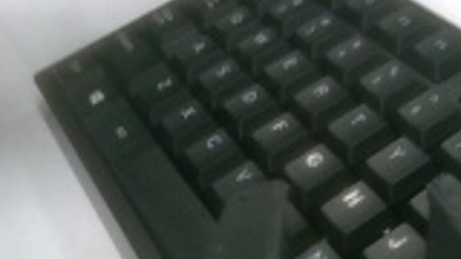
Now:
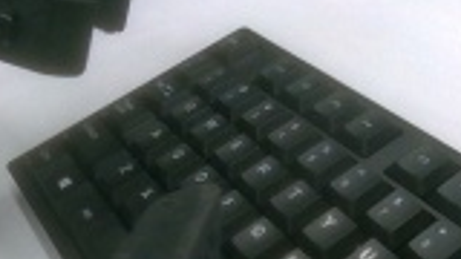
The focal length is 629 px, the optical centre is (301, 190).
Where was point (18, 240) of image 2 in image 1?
[45, 159]
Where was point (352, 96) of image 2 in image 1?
[423, 13]
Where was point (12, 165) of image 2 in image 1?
[39, 77]
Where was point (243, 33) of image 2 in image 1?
out of view
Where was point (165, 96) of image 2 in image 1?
[209, 7]
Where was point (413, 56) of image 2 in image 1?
out of view
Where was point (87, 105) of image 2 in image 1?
[121, 15]
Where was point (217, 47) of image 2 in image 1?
out of view
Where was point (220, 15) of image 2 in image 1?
out of view
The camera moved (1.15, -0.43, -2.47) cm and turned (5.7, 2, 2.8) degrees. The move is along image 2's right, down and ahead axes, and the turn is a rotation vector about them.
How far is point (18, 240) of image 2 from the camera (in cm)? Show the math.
Match in image 1: (45, 159)
Lens distortion: small
Without the rotation = (45, 159) rotated by (-5.7, -2, -2.8) degrees = (19, 235)
Parallax in y = 235 − 240 = -5 px, too small to triangulate
Depth ≈ 25.3 cm
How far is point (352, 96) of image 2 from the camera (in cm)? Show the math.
Match in image 1: (423, 13)
Lens distortion: small
Without the rotation = (423, 13) rotated by (-5.7, -2, -2.8) degrees = (391, 75)
Parallax in x = 391 − 352 = 39 px
Pixels from centre = 391 − 301 = 90 px
Depth = (focal length × move right − pixels from centre × move ahead) / parallax = (629 × 1.15 − 90 × (-2.47)) / 39 = (723.35 − (-222.3)) / 39 = 945.65 / 39 = 24.2 cm
